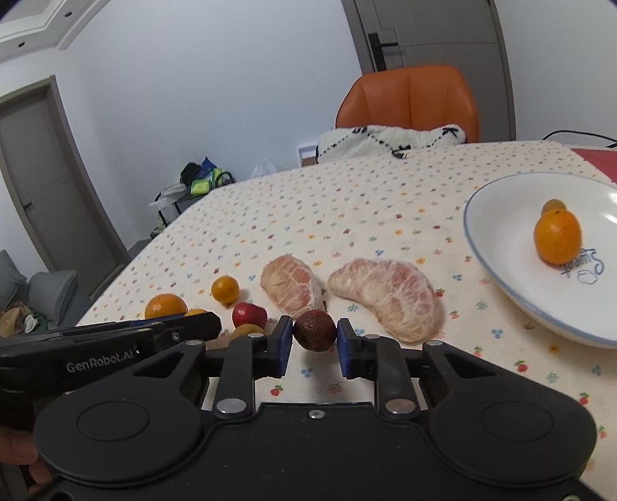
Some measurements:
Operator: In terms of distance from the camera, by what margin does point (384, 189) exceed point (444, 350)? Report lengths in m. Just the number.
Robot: 0.266
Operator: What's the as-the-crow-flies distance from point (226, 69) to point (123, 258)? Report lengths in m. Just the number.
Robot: 1.906
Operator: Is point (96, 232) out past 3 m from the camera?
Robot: no
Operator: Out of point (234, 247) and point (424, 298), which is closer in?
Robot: point (424, 298)
